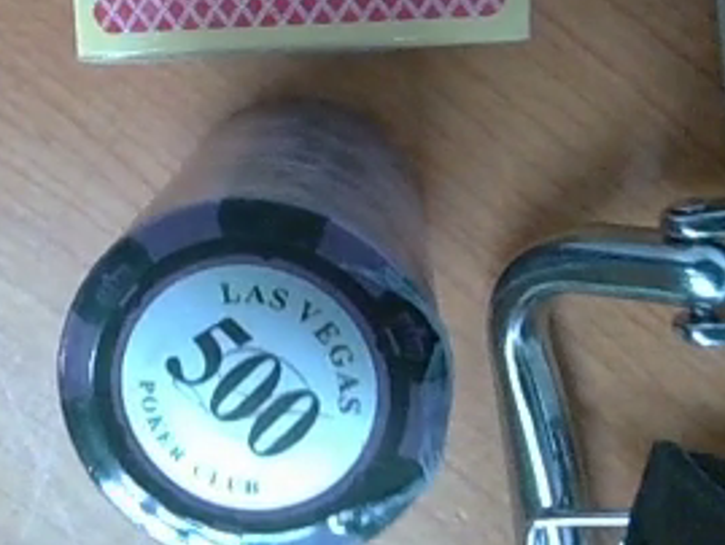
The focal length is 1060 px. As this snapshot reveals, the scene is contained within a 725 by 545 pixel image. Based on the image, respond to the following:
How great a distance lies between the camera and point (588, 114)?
0.553ft

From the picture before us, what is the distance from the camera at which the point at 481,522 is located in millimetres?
189

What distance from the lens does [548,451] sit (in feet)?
0.57

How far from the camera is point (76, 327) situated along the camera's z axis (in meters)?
0.11

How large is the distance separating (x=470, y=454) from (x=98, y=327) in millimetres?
93

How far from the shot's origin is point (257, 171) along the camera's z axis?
11.8cm

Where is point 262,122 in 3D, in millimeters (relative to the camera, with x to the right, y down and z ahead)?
(-15, -22, 154)

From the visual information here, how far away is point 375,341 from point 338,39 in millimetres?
55

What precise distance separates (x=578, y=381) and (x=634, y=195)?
0.03 metres

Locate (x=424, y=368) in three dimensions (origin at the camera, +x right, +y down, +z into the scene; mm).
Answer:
(6, 9, 108)

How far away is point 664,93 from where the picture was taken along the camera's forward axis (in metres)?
0.17

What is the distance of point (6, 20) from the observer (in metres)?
0.17

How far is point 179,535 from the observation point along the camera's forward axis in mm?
114

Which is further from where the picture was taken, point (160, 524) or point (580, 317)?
point (580, 317)

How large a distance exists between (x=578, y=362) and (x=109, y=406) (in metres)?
0.09

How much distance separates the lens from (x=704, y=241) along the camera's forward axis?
147 mm

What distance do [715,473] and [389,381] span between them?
0.03 m

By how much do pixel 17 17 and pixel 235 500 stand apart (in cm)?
9.4

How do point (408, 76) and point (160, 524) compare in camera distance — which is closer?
point (160, 524)

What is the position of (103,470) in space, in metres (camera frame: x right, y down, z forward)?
(-0.027, 0.021, 0.112)
